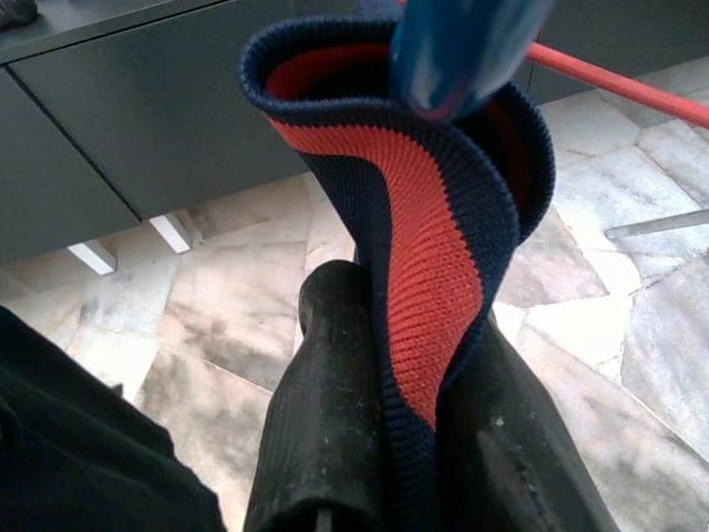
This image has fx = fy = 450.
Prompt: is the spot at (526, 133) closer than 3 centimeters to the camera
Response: no

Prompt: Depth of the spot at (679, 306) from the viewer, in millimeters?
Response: Approximately 838 millimeters.

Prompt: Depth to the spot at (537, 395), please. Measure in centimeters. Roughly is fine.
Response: About 6 centimeters from the camera.

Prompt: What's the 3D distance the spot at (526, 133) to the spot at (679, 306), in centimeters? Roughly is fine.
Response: It's about 97 centimeters.

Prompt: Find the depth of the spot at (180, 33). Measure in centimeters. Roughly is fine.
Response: Close to 59 centimeters.

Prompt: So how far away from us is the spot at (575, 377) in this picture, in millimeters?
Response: Depth: 794 millimeters.

